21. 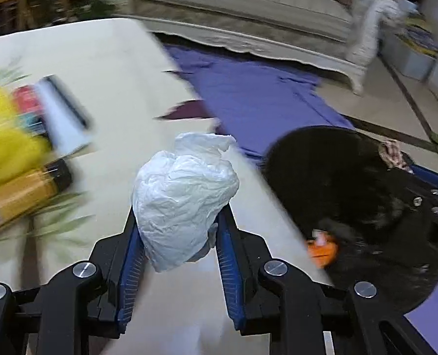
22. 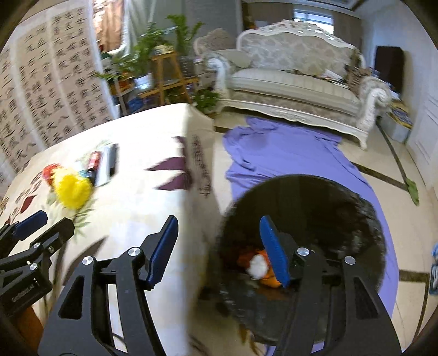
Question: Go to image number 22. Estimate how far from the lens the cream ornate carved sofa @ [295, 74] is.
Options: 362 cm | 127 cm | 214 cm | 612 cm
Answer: 127 cm

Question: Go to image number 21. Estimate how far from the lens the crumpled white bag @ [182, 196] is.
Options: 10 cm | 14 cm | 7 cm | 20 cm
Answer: 10 cm

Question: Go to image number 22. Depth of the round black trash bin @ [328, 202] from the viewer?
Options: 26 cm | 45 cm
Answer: 26 cm

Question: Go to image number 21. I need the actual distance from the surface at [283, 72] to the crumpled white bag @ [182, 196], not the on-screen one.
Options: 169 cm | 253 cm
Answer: 169 cm

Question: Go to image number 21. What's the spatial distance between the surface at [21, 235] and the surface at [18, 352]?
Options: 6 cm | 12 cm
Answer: 12 cm

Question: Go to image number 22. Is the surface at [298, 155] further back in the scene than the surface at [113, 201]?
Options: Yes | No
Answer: Yes

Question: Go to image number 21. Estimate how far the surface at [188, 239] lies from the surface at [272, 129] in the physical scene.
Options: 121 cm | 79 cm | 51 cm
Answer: 121 cm

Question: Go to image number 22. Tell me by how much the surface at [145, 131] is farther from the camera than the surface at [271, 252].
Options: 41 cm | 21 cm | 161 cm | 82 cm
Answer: 21 cm

